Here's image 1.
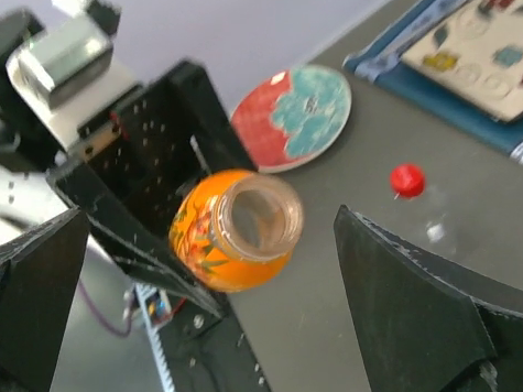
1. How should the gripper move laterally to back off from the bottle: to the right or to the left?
left
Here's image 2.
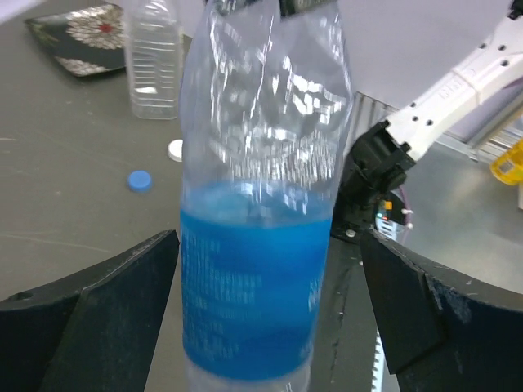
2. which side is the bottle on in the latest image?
left
